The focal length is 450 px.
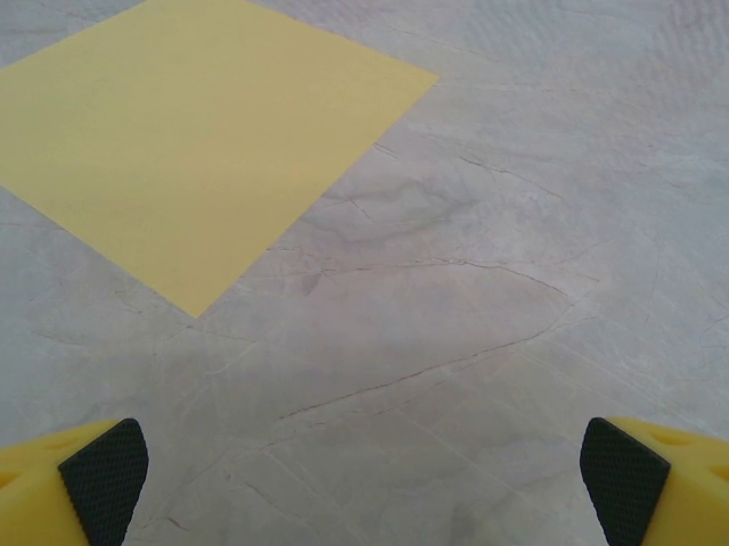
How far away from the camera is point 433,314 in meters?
0.169

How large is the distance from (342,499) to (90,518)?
73mm

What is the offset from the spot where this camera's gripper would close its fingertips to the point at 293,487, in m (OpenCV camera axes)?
(-0.020, 0.028, 0.039)

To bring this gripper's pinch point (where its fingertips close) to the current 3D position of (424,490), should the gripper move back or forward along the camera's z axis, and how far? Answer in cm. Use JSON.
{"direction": "forward", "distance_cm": 4.1}

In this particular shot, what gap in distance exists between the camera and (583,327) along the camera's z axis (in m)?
0.169

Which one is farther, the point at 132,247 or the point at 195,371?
the point at 132,247

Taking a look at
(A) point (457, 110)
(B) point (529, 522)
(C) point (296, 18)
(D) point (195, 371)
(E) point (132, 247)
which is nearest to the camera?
(B) point (529, 522)

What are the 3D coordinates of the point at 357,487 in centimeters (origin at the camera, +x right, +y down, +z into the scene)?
(0.0, 6.4, 13.3)

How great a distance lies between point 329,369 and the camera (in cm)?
15.4

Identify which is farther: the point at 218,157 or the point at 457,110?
the point at 457,110

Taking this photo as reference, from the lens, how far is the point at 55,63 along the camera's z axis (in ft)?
0.814

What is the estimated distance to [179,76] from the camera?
0.811 ft

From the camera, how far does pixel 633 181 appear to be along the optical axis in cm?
21.8

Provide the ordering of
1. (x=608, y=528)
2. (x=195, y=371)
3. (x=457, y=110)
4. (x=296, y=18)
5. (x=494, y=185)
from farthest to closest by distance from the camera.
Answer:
(x=296, y=18)
(x=457, y=110)
(x=494, y=185)
(x=195, y=371)
(x=608, y=528)

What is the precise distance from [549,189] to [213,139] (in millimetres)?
164

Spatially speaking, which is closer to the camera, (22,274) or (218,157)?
(22,274)

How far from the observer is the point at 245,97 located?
0.239 meters

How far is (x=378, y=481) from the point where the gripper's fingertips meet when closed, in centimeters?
5.0

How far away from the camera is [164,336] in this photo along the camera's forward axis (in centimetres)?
15.8

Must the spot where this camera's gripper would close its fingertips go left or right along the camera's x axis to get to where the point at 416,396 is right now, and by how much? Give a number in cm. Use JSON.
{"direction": "right", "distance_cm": 1.9}

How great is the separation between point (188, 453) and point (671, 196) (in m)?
0.236

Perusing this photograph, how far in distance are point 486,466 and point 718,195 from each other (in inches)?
7.26

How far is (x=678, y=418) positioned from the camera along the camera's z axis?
0.493ft

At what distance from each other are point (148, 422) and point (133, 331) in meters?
0.035

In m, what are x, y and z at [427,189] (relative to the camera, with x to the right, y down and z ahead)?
(0.032, -0.039, 0.207)

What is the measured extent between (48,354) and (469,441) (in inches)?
5.70

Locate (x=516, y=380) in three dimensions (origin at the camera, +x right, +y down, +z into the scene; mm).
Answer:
(55, 37, 155)
